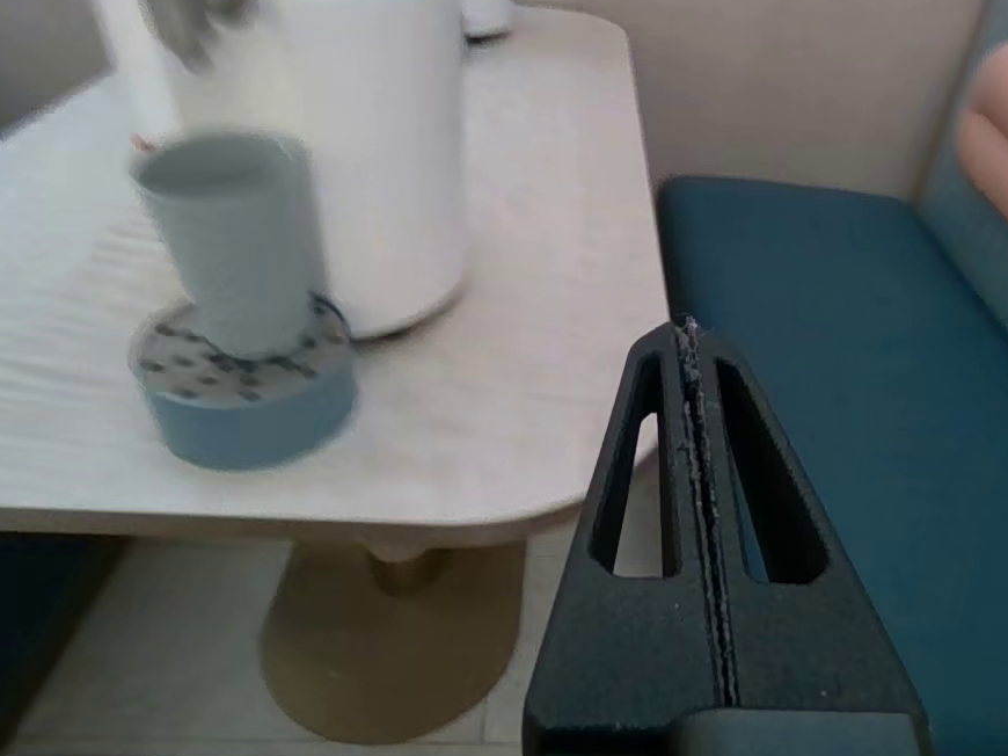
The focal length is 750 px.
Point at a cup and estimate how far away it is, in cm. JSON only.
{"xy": [247, 291], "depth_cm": 41.2}
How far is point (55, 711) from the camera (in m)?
1.032
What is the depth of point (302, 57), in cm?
40.4
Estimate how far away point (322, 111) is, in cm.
42.6
